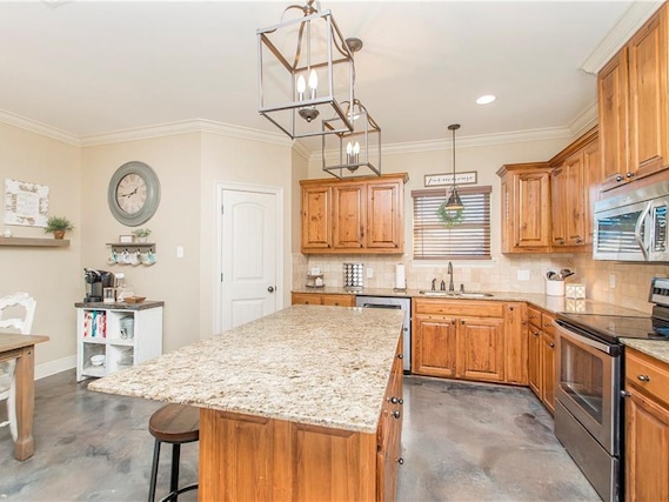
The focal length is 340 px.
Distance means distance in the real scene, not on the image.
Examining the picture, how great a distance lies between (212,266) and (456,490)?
112 inches

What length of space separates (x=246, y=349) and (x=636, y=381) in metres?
1.82

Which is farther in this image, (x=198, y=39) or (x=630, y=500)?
(x=198, y=39)

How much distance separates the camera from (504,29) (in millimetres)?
2107

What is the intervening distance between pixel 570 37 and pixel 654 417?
2202mm

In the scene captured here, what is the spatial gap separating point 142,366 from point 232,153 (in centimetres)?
291

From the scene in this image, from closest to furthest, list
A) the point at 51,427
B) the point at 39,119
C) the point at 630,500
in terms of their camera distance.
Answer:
the point at 630,500 < the point at 51,427 < the point at 39,119

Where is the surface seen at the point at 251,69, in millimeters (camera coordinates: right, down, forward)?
(-639, -1384, 2571)

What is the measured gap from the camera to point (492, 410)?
2.84 m

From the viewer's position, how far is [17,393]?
6.90 ft

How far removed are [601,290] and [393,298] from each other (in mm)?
1862

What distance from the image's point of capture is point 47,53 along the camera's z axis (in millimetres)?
2357

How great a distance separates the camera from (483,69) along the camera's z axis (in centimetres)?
255

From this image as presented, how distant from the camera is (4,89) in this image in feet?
9.42

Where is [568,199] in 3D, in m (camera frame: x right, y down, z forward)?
(2.10, -0.46, 3.04)

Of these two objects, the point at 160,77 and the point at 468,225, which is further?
the point at 468,225

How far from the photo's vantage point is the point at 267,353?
138 centimetres

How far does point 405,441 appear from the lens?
236cm

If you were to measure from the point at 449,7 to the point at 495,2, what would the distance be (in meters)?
0.25

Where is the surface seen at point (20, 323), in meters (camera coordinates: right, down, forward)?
(-2.26, 0.52, 2.40)

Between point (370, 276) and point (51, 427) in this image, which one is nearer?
point (51, 427)

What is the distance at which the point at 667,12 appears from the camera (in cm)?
168

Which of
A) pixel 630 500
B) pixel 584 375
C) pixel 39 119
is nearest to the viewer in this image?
pixel 630 500
